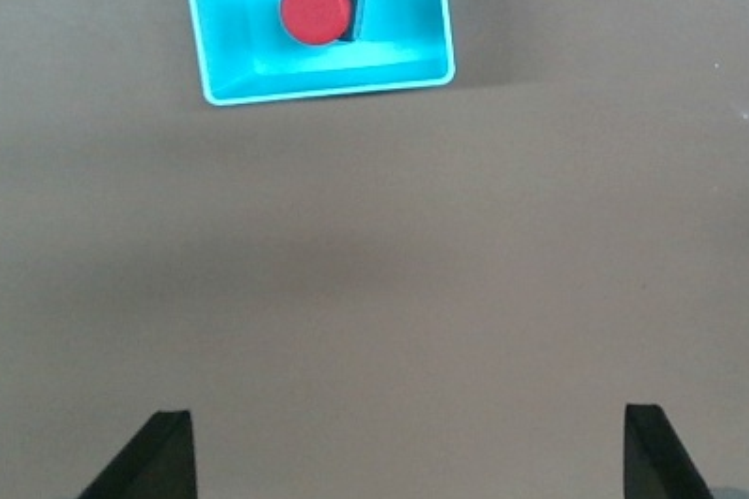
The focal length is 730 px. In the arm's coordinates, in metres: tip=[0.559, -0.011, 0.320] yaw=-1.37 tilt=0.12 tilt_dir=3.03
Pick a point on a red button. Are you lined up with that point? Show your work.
Red button: at (317, 10)
Where the gripper would land: (463, 141)
Offset right in the picture ~ -0.075 m
Offset up in the picture ~ 0.089 m
Picture right, in the arm's axes = (cos(yaw), sin(yaw)) = (cos(-1.37), sin(-1.37)) = (0.199, -0.980)
Picture up, in the arm's axes = (-sin(yaw), cos(yaw)) = (0.980, 0.199)
Move = offset right * picture right + offset up * picture up = -0.075 * (0.199, -0.980) + 0.089 * (0.980, 0.199) = (0.072, 0.091) m
Target = tip + move = (0.559, -0.011) + (0.072, 0.091) = (0.631, 0.080) m
Distance to move = sqrt(0.072**2 + 0.091**2) = 0.116 m
Lined up (within 0.02 m)? 0.116 >= 0.02, so no
